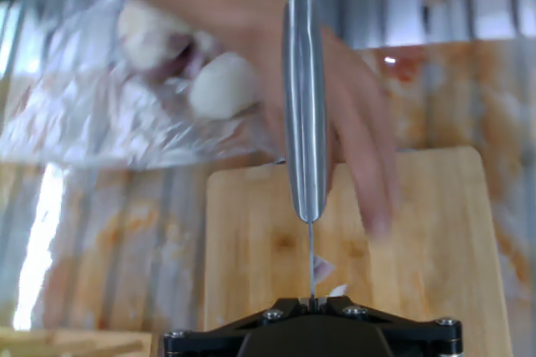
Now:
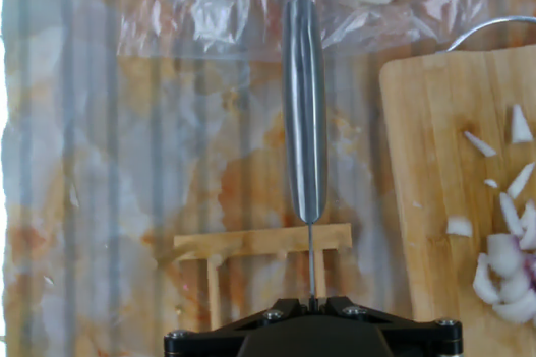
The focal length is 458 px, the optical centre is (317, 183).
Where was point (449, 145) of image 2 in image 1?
[262, 259]
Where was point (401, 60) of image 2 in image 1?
[228, 170]
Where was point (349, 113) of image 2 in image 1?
[180, 219]
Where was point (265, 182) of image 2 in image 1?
[89, 283]
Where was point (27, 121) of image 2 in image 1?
out of view
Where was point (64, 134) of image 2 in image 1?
out of view
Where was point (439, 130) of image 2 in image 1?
[255, 242]
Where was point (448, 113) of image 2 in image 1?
[265, 225]
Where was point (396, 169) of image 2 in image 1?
[206, 280]
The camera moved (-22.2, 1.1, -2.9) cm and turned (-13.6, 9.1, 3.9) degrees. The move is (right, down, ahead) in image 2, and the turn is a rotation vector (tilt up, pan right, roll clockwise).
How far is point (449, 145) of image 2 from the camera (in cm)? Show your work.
Same point in image 1: (262, 259)
Lens distortion: small
With the camera's turn undone = (262, 259) rotated by (13.6, -9.1, -3.9) degrees = (189, 156)
Shift in x = 189 - 449 = -260 px
Pixels from centre = 189 - 317 = -128 px
Depth = (focal length × move right - pixels from centre × move ahead) / shift = (458 × (-22.2) - (-128) × (-2.9)) / (-260) = (-10167.6 - 371.2) / (-260) = -10538.8 / (-260) = 40.5 cm
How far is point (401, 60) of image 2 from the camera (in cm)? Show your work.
Same point in image 1: (228, 170)
Lens distortion: small
With the camera's turn undone = (228, 170) rotated by (13.6, -9.1, -3.9) degrees = (140, 64)
Shift in x = 140 - 401 = -261 px
Pixels from centre = 140 - 317 = -177 px
Depth = (focal length × move right - pixels from centre × move ahead) / shift = (458 × (-22.2) - (-177) × (-2.9)) / (-261) = (-10167.6 - 513.3) / (-261) = -10680.9 / (-261) = 40.9 cm
